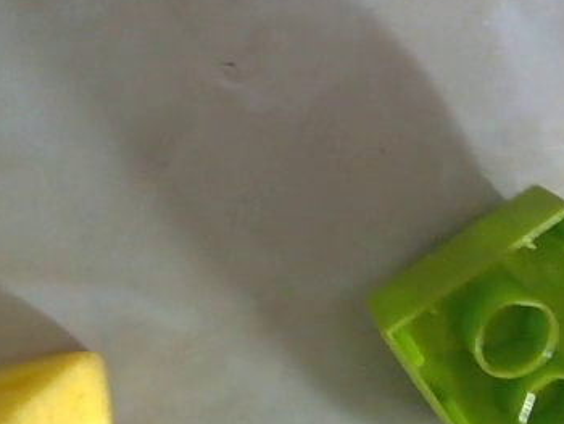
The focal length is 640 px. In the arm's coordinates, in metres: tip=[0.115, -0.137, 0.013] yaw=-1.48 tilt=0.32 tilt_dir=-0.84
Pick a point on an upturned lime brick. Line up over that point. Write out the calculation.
Upturned lime brick: pixel (500, 347)
Going straight down, the gripper lands at: (339, 363)
Gap right in the image ≈ 0.023 m
Gap up in the image ≈ 0.003 m
Image right, in the arm's axes = (cos(yaw), sin(yaw)) = (cos(-1.48), sin(-1.48)) = (0.091, -0.996)
Image up, in the arm's axes = (-sin(yaw), cos(yaw)) = (0.996, 0.091)
Move = gap right × image right + gap up × image up = 0.023 × (0.091, -0.996) + 0.003 × (0.996, 0.091) = (0.005, -0.023) m
New position = tip + move = (0.115, -0.137) + (0.005, -0.023) = (0.120, -0.160) m
Distance to move = √(0.005² + (-0.023)²) = 0.024 m
Lined up already (within 0.02 m)? 0.024 ≥ 0.02, so no
